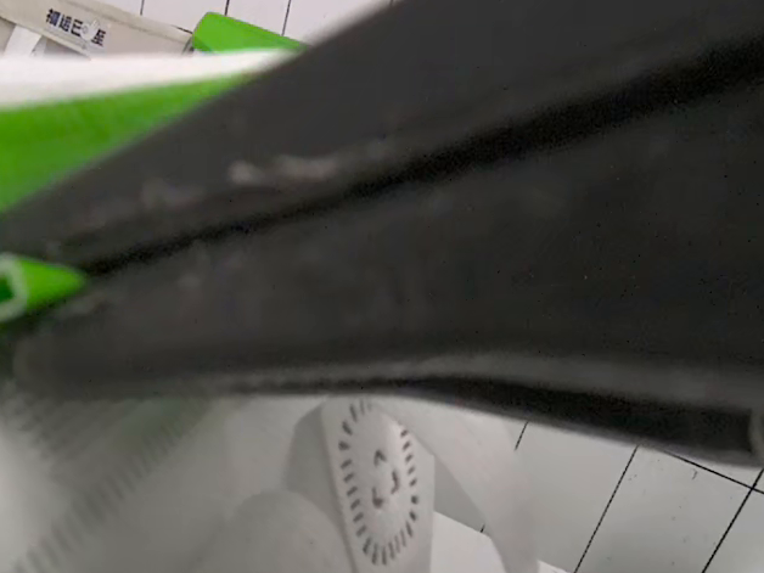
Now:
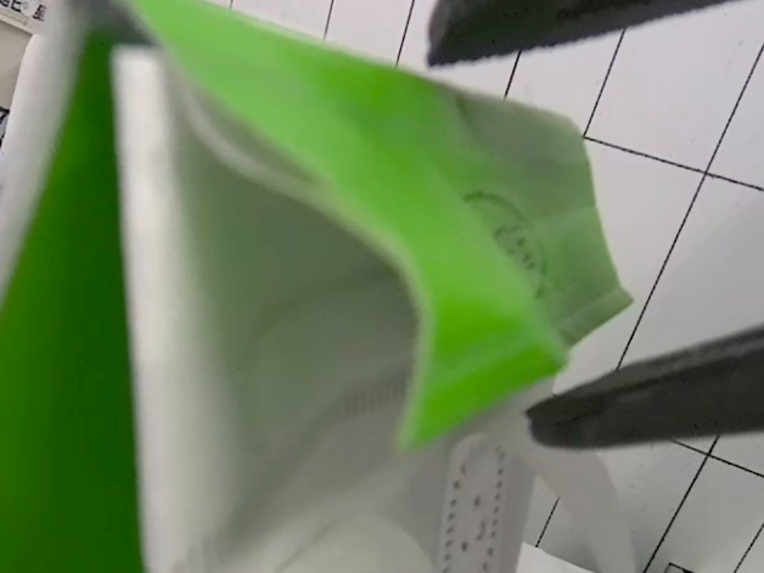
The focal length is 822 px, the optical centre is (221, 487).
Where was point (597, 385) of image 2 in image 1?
moved
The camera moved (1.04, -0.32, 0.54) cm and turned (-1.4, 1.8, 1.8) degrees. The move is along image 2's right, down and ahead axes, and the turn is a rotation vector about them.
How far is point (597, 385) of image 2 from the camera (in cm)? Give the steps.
Match in image 1: it moved, so can't triangulate
Estimated depth ≈ 10.3 cm
